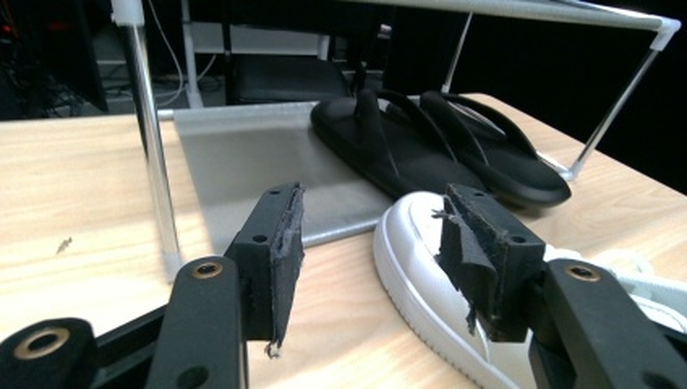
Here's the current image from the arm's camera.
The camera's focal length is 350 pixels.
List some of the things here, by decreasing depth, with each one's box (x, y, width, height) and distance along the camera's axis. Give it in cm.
black chair: [222, 0, 159, 104]; 114.1 cm
black flip-flop: [420, 91, 150, 116]; 44.1 cm
black flip-flop: [311, 89, 175, 110]; 36.5 cm
white shoe: [374, 193, 313, 194]; 24.2 cm

